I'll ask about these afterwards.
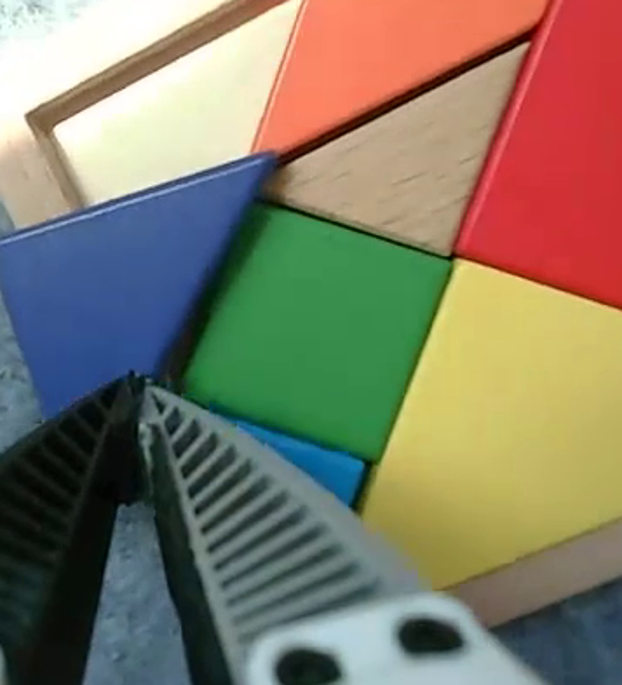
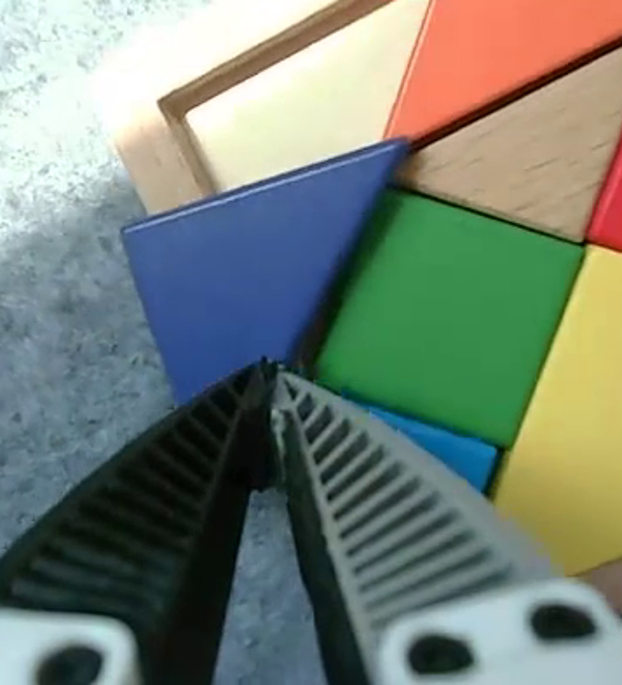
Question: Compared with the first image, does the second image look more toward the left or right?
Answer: left

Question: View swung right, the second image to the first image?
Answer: yes

